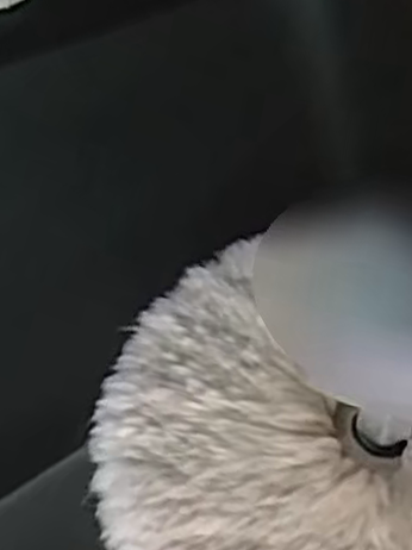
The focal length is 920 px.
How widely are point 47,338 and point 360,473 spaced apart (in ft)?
1.23

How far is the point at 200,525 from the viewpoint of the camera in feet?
1.13

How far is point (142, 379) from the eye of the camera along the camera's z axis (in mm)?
389

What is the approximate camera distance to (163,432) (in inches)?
14.57

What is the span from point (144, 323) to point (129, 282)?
0.24 metres

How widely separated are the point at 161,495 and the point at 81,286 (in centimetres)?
32.0

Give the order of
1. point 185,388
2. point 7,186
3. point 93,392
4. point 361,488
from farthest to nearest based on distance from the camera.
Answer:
point 93,392 > point 7,186 > point 185,388 > point 361,488

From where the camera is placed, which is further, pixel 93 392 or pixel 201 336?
pixel 93 392

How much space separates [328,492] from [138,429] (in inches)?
3.15

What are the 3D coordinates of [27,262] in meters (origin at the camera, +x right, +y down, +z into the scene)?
(-0.123, -0.009, 0.651)

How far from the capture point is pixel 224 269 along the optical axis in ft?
1.40

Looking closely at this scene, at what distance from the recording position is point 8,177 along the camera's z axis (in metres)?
0.61

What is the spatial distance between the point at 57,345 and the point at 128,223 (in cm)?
12.4

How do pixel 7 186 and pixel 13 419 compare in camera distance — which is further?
pixel 13 419

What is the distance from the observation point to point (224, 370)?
0.38 metres

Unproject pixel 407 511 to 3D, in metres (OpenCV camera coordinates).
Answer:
(0.075, 0.087, 0.342)

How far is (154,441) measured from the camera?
37.0 centimetres

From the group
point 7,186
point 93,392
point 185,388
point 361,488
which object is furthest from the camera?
point 93,392

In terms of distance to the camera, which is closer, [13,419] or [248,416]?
[248,416]

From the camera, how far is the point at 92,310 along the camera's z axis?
668mm

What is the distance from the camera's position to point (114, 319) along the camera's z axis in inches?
26.34

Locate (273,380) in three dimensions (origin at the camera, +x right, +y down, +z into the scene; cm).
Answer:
(2.8, 4.3, 37.7)

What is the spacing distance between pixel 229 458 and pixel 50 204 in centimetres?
30.6
